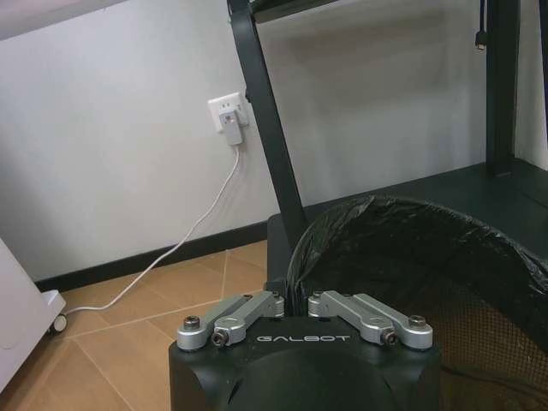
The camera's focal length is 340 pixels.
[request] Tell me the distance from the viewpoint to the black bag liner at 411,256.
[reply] The depth is 31.2 centimetres.
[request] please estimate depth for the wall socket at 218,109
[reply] Approximately 85.7 centimetres.
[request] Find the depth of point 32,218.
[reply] About 97.0 centimetres from the camera.
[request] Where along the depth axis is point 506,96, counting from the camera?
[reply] Point 506,96 sits about 74.5 centimetres away.
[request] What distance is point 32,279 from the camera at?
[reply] 106.0 centimetres from the camera.
